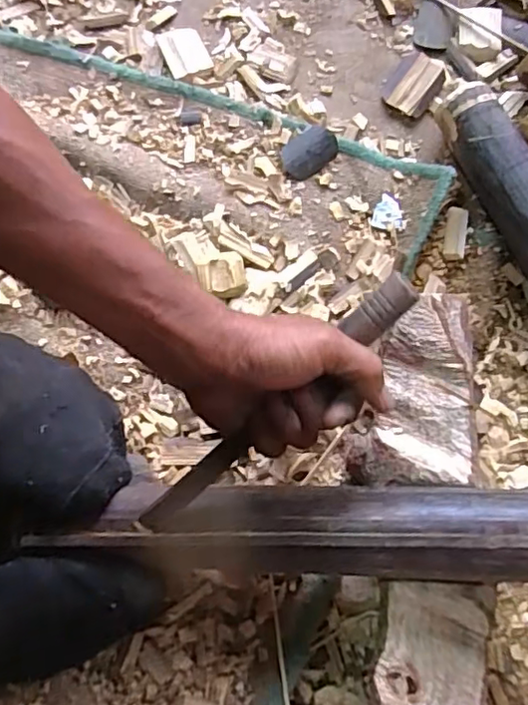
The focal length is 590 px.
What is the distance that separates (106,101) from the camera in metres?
0.537

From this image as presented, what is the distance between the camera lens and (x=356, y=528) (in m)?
0.403

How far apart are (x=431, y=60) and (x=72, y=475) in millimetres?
476

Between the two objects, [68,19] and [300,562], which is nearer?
[300,562]

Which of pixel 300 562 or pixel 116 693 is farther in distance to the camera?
pixel 116 693

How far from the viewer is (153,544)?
431 mm

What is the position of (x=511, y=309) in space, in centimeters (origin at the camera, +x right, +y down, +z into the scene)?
(21.7, -4.1, 50.1)

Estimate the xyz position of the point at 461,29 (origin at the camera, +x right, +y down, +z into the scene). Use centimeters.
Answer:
(19.8, -32.3, 52.6)

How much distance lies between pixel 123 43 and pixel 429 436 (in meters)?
0.458

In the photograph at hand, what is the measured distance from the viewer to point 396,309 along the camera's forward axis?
38.1 centimetres

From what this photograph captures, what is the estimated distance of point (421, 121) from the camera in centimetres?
52.7

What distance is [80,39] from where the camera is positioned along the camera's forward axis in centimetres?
54.9

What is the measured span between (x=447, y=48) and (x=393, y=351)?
1.054 feet

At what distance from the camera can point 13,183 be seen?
0.989 feet

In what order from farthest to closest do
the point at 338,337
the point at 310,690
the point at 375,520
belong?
the point at 310,690 > the point at 375,520 > the point at 338,337

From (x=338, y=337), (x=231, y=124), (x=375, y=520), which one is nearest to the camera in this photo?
(x=338, y=337)

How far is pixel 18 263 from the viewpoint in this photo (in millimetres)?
332

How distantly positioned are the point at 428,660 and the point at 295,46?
1.714 ft

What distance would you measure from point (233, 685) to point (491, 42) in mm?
588

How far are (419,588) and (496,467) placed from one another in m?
0.123

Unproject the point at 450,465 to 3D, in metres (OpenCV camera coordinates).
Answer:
(0.135, 0.075, 0.435)

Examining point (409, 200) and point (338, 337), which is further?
point (409, 200)

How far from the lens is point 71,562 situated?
0.439m
